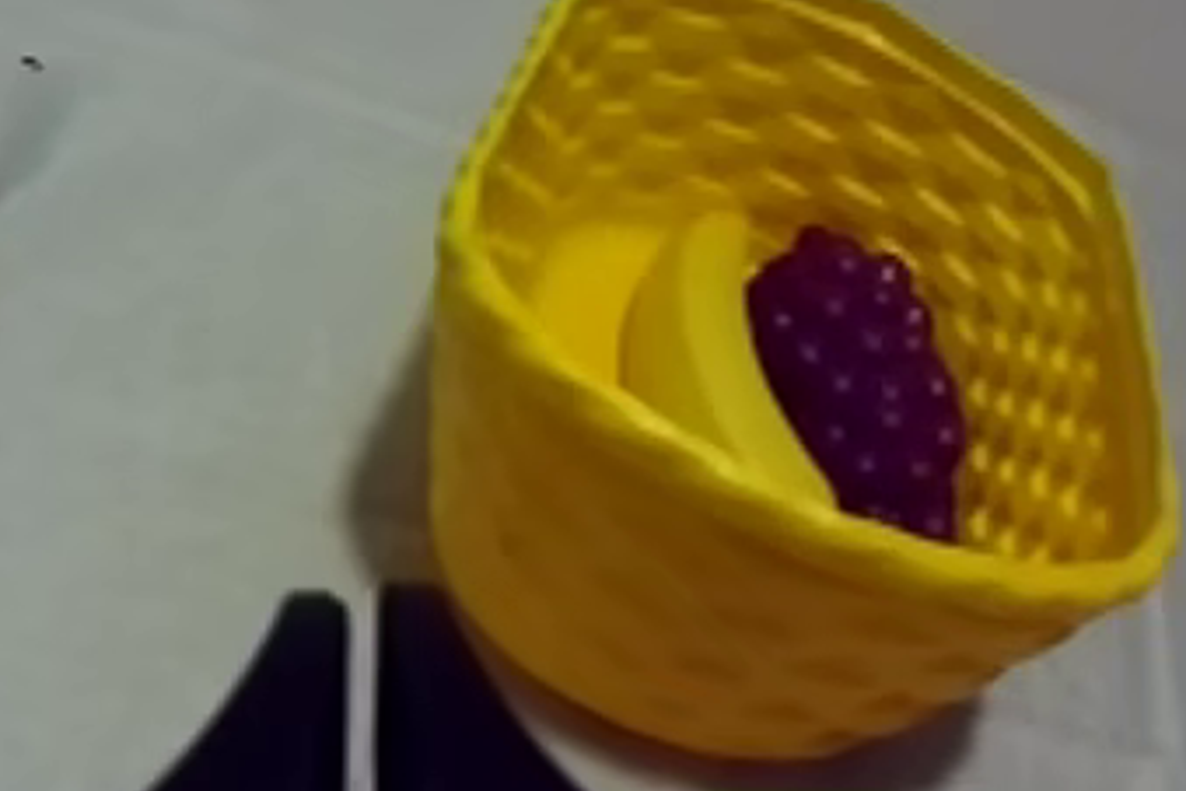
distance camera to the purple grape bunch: 37.7 centimeters
